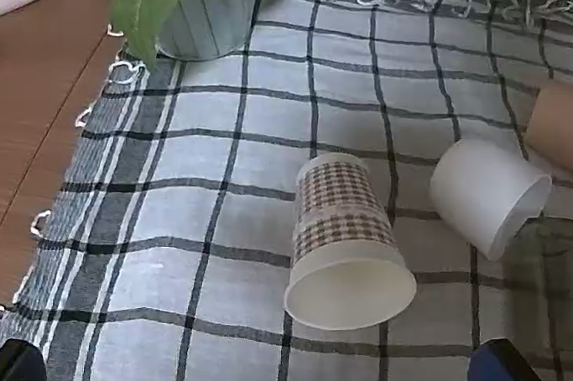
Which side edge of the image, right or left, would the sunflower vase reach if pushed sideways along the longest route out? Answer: right
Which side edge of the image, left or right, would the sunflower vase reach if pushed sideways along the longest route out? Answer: right
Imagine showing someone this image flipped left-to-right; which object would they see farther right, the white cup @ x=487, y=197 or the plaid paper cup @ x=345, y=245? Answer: the plaid paper cup
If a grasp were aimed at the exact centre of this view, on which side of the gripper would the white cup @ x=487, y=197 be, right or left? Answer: right
